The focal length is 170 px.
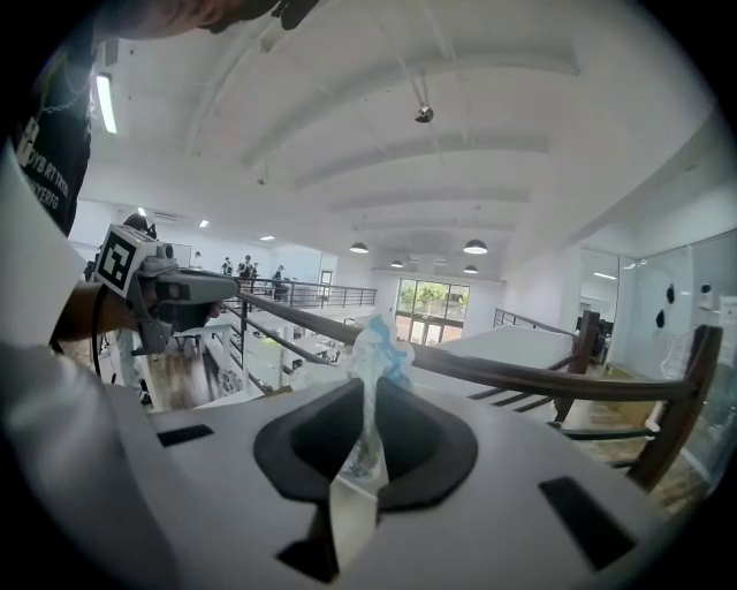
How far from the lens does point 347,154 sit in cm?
315.8

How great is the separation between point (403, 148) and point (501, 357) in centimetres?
379.6

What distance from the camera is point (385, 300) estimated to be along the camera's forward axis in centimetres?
804.8

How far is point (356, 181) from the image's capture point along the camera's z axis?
4110mm

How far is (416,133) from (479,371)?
356.2cm

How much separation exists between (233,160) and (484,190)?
6077 mm

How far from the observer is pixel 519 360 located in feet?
4.784

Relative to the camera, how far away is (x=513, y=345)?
152.2 centimetres

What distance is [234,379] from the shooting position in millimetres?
1238

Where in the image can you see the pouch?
[374, 347]

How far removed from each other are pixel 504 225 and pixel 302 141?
5.836 m

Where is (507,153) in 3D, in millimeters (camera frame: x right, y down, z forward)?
(2396, -2432, 2075)

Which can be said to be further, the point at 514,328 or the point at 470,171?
the point at 470,171

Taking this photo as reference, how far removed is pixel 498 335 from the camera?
1.620 meters

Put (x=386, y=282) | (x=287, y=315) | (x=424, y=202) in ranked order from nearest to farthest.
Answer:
1. (x=287, y=315)
2. (x=424, y=202)
3. (x=386, y=282)

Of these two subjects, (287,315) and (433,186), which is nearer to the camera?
(287,315)

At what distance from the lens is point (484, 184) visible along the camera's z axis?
3158mm

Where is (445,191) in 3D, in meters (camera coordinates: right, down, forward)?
(1.899, -2.565, 3.875)

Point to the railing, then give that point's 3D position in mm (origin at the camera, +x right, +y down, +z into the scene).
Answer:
(518,375), at (461, 258, 413)
